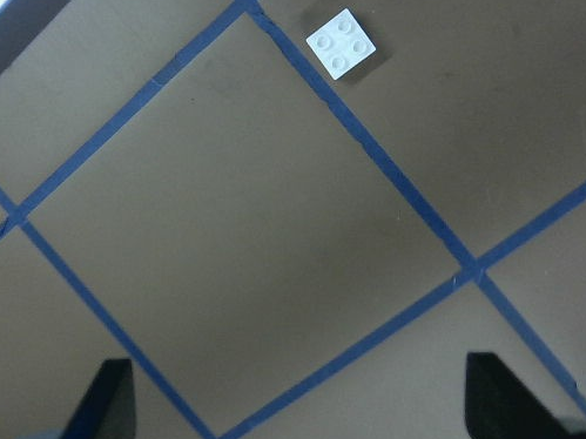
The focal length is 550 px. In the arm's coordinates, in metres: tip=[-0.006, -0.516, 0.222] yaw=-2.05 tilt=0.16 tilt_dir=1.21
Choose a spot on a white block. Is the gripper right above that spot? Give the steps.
White block: pixel (341, 44)
Spot straight below the gripper: (324, 213)
Offset right in the picture ≈ 0.012 m
Offset up in the picture ≈ 0.112 m
Picture right, in the arm's axes = (cos(yaw), sin(yaw)) = (cos(-2.05), sin(-2.05)) = (-0.461, -0.887)
Picture up, in the arm's axes = (-sin(yaw), cos(yaw)) = (0.887, -0.461)
Move = offset right × picture right + offset up × picture up = 0.012 × (-0.461, -0.887) + 0.112 × (0.887, -0.461) = (0.094, -0.062) m
Target = tip + move = (-0.006, -0.516) + (0.094, -0.062) = (0.088, -0.578) m
Distance to move = √(0.094² + (-0.062)²) = 0.113 m
Lined up (within 0.02 m)? 0.113 ≥ 0.02, so no
